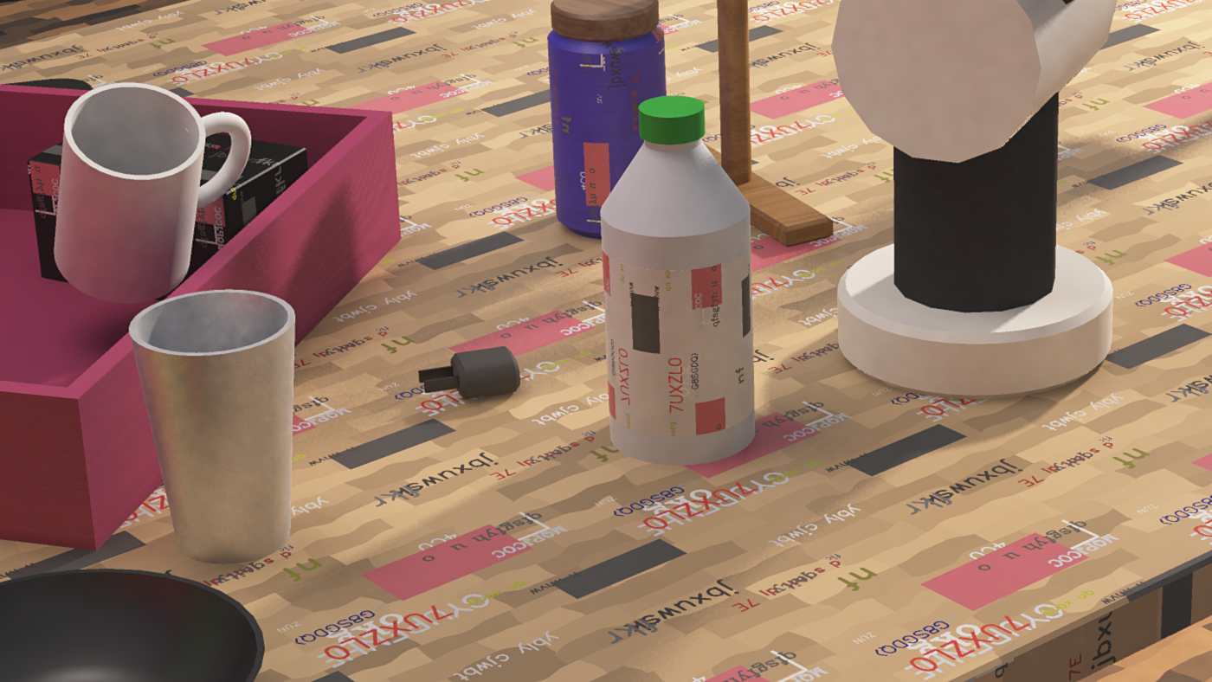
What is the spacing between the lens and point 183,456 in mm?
1342

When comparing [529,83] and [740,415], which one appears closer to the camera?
[740,415]

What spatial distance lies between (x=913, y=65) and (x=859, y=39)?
2.9 centimetres

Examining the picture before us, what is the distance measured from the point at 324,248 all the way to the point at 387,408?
13.4 centimetres

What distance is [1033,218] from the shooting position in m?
1.488

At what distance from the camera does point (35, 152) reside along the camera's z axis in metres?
1.751

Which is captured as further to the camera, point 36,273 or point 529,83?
point 529,83

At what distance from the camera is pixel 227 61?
6.593 ft

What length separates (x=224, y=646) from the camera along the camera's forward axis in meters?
1.245

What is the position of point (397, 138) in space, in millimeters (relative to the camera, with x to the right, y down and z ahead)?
(-126, -122, 1863)

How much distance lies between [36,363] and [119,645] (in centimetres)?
33.1

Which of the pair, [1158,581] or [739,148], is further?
[739,148]

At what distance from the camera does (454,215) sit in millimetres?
1743

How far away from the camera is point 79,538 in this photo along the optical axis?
1383 mm

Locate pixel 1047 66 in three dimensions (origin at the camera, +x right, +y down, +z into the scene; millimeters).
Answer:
(203, -126, 1421)

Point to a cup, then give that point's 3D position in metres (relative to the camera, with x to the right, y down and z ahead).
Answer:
(221,418), at (-0.166, 0.033, 1.329)

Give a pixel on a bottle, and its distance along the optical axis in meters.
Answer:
[678, 297], 1.404 meters

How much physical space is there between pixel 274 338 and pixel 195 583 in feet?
0.393

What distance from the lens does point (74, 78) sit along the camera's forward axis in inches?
78.41
